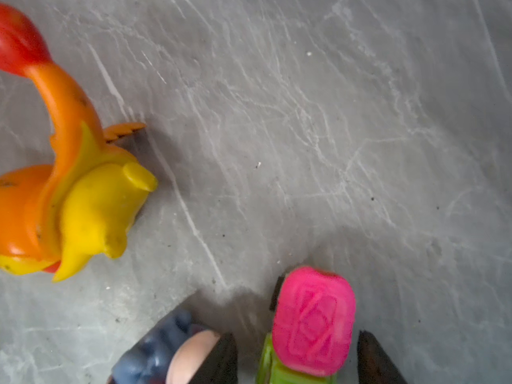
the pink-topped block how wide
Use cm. 2.4
